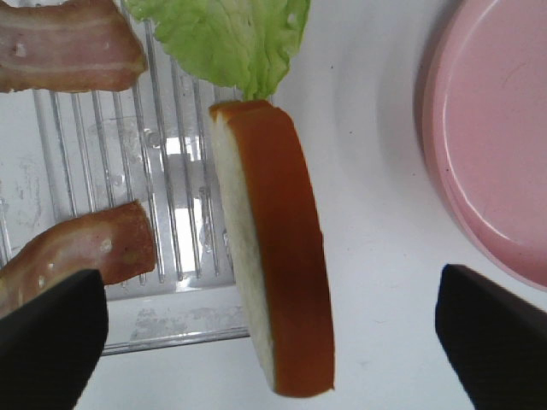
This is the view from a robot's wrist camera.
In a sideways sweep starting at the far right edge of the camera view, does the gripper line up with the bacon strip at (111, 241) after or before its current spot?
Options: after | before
after
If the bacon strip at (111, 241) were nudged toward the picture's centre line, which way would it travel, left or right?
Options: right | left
right
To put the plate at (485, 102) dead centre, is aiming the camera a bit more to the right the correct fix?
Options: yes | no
yes
